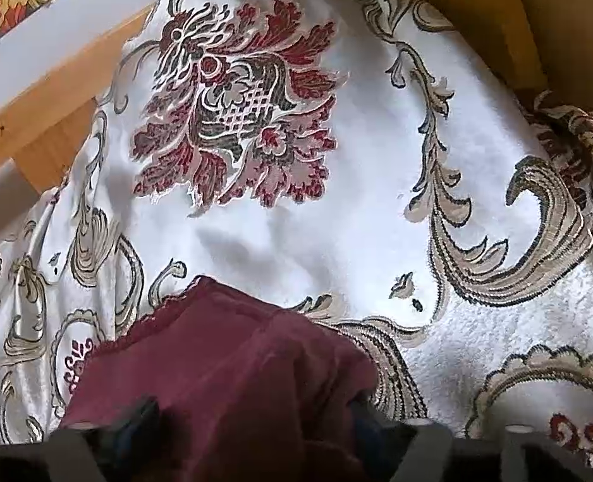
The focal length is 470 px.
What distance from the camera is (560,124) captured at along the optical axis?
0.552 ft

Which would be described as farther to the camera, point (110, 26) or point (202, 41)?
point (110, 26)

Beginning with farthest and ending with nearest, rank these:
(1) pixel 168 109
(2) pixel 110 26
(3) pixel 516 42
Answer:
(2) pixel 110 26
(1) pixel 168 109
(3) pixel 516 42

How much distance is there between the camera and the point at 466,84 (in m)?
0.192

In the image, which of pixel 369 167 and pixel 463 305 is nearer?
pixel 463 305

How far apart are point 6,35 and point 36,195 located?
21.2 cm

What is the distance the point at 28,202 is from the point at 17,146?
0.077 metres

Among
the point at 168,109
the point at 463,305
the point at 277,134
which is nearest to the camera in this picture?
the point at 463,305

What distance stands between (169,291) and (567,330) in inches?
7.41

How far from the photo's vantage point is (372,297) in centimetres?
19.3

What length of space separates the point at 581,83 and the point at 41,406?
371mm

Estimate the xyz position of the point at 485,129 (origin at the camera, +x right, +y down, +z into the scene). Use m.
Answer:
(0.077, -0.047, 0.178)

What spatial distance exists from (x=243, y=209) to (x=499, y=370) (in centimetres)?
16.6

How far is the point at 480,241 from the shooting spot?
0.160 m

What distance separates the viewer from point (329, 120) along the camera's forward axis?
259 mm

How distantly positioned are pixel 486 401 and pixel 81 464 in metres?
0.101

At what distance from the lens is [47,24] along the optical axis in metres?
0.469

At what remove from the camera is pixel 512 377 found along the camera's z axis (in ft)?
0.368

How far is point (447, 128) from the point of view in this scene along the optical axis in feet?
0.654

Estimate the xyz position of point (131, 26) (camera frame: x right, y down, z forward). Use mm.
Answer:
(-169, -234, 446)

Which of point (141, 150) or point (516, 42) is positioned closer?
point (516, 42)

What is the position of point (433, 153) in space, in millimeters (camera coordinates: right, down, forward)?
(62, -40, 205)

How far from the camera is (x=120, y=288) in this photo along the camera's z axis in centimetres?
25.9
